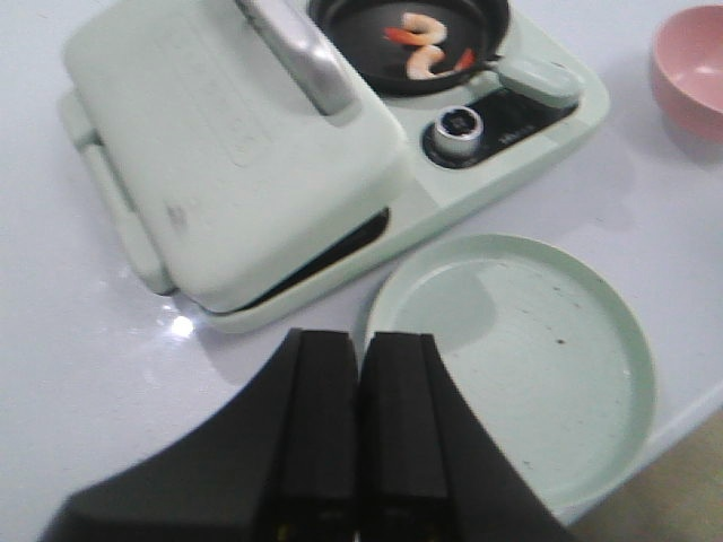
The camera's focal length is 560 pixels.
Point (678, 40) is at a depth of 18.4 inches.
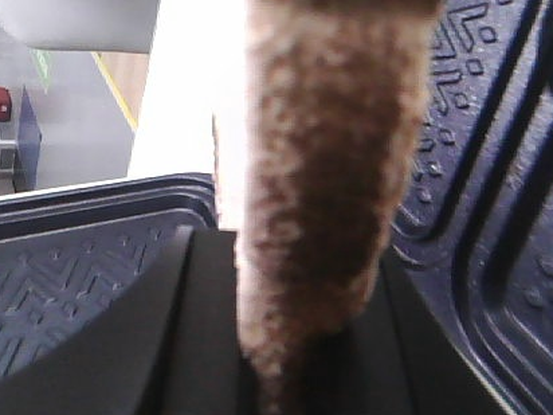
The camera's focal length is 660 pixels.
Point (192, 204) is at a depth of 11.8 inches.
